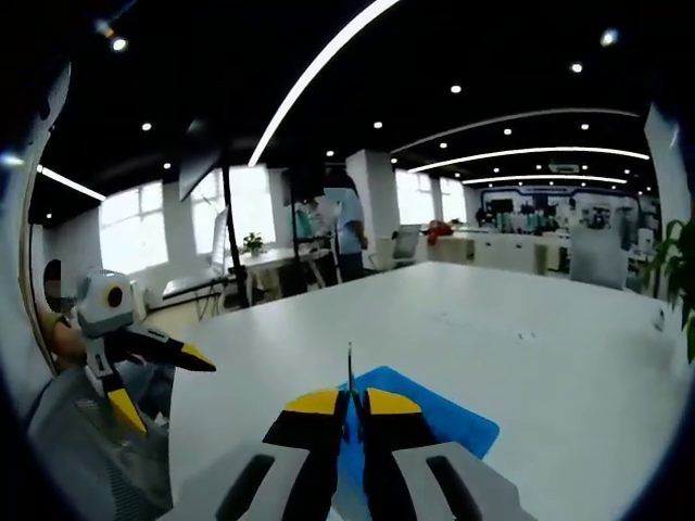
Operator: I'm wondering how far the point at (248, 177) is from the point at (450, 252).
Options: 7.0 feet | 12.2 feet | 21.4 feet
Robot: 12.2 feet
Operator: The point at (260, 248) — depth?
Options: 20.3 feet | 9.5 feet
Robot: 9.5 feet
Operator: Which has the larger distance to the camera, the point at (248, 177) or the point at (452, 189)?
Options: the point at (248, 177) | the point at (452, 189)
Robot: the point at (452, 189)
Operator: How far from the camera would you say the point at (450, 252) is?
Options: 9.0 feet | 6.1 feet
Robot: 9.0 feet
Operator: The point at (467, 341) is how far from the camera?
Options: 1.8 feet | 1.3 feet
Robot: 1.3 feet
Operator: Give me the depth of the point at (193, 397).
Options: 1.6 feet | 0.9 feet
Robot: 0.9 feet
Operator: Judging from the image, how far is the point at (260, 248) from the point at (452, 189)?
Options: 14.8 feet | 24.8 feet
Robot: 14.8 feet
